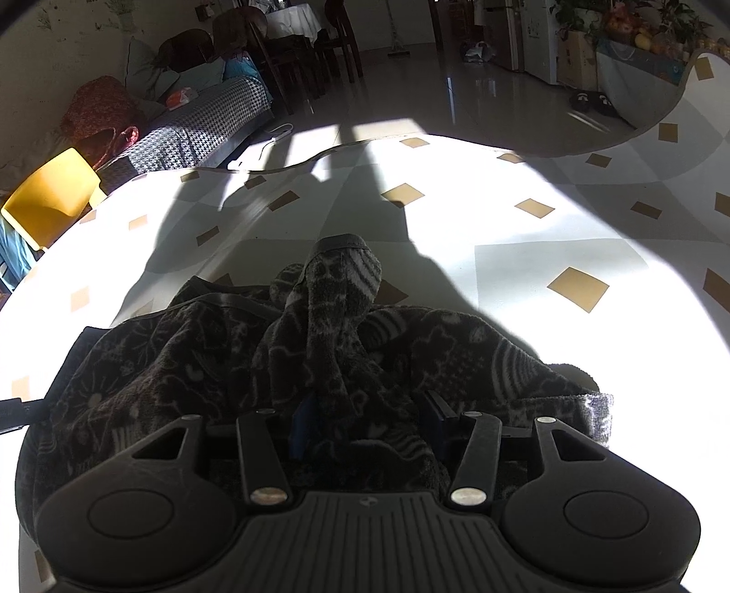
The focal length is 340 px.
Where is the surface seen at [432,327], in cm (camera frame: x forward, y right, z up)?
(19.8, 3.8, -0.5)

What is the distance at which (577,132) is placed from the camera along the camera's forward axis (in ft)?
3.281

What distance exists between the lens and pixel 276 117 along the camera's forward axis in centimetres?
162.0

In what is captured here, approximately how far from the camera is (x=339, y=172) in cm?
44.6

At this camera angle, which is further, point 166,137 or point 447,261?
point 166,137

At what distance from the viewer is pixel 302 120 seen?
1511 mm

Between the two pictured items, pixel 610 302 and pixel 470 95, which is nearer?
pixel 610 302

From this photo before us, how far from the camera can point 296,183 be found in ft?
1.472

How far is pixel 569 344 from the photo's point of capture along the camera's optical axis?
0.193 metres

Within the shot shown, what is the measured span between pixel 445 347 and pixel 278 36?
2.223 metres

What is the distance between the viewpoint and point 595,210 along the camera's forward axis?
33.0 cm

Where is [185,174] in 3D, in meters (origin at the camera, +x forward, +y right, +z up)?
(0.599, -0.383, 0.303)

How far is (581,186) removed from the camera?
383 millimetres

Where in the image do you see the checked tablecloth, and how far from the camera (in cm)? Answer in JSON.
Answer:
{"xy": [525, 237], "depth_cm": 30.5}

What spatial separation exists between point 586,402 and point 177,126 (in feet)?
4.302

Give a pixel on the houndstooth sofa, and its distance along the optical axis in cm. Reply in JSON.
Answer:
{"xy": [200, 123], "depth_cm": 102.6}

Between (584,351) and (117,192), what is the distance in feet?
2.709

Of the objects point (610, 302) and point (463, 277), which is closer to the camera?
point (610, 302)

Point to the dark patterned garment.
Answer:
(319,356)

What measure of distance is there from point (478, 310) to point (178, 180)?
0.647 meters
